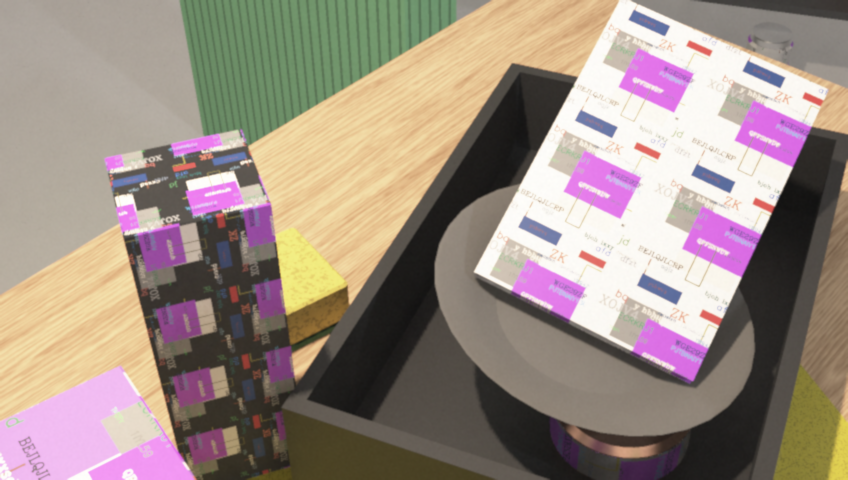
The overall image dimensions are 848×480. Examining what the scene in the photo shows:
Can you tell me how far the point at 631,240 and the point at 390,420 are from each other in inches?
7.40

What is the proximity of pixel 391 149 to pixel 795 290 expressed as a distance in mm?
338

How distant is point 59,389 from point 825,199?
52.4cm

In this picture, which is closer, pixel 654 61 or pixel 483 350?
pixel 483 350

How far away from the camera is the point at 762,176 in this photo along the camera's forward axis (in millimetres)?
697

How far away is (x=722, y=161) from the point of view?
0.700 meters

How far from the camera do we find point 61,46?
246.5cm

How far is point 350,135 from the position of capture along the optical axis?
37.06 inches

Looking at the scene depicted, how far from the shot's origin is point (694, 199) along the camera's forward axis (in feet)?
2.274

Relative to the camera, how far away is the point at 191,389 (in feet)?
2.010

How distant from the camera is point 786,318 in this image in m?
0.769

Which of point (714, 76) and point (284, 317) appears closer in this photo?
point (284, 317)

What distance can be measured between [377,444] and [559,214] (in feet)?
0.615

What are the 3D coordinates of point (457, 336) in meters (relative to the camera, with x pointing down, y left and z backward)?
(0.055, -0.019, -0.640)

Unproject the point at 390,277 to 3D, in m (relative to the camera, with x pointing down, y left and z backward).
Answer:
(0.024, 0.021, -0.708)

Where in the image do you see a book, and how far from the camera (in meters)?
[653,188], 0.696 meters

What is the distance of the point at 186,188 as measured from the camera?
560 millimetres

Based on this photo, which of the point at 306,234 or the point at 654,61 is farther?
the point at 306,234
